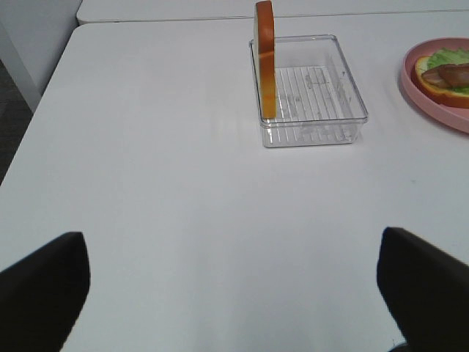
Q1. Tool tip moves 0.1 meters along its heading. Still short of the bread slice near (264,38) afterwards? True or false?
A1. True.

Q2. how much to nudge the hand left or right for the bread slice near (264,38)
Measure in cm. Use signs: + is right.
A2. +4.3

